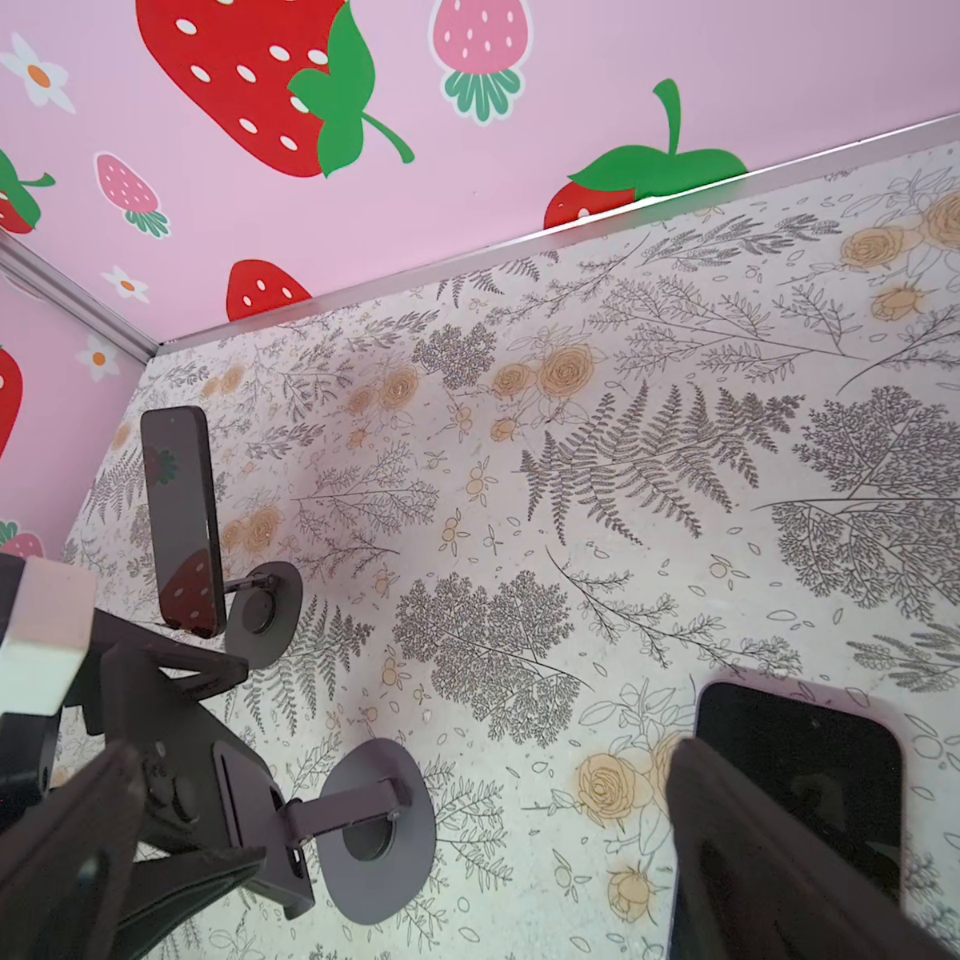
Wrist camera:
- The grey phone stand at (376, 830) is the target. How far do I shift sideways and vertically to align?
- Left: 1.7 centimetres, then down: 22.7 centimetres.
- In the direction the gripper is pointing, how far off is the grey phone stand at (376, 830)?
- Approx. 13.1 centimetres.
